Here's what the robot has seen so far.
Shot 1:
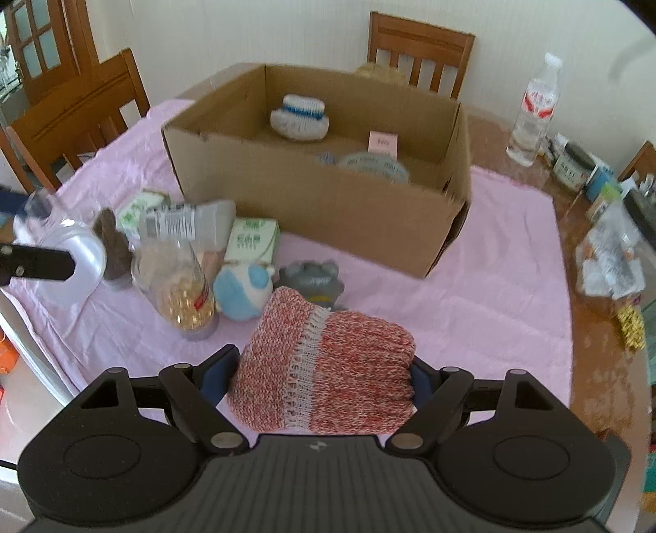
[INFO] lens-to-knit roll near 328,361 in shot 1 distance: 11.2 cm
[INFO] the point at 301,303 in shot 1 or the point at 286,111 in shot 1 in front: the point at 301,303 in shot 1
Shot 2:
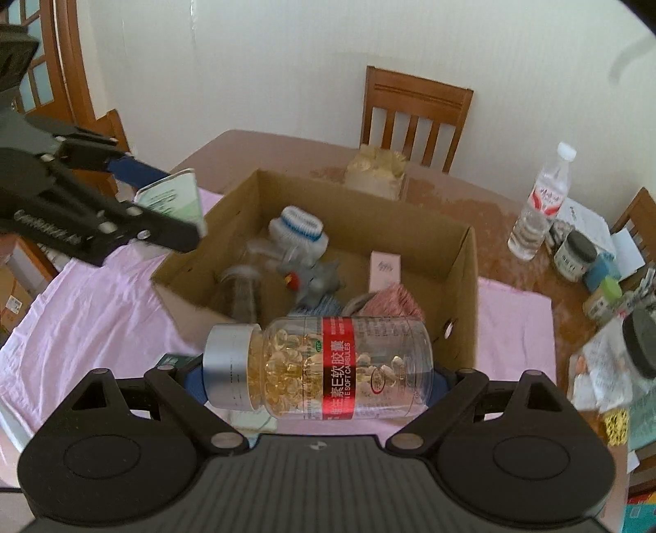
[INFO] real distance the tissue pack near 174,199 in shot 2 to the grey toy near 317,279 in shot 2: 18.4 cm
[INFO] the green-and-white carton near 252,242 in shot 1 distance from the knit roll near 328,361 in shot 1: 19.1 cm
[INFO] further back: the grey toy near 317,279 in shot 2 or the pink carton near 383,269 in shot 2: the pink carton
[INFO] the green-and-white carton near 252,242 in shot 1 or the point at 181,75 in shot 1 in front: the green-and-white carton near 252,242 in shot 1
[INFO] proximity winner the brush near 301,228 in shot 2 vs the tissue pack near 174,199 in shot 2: the tissue pack
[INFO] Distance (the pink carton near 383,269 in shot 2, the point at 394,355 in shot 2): 27.6 cm
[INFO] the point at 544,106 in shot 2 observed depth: 71.2 cm
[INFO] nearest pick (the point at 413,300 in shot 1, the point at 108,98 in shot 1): the point at 413,300 in shot 1
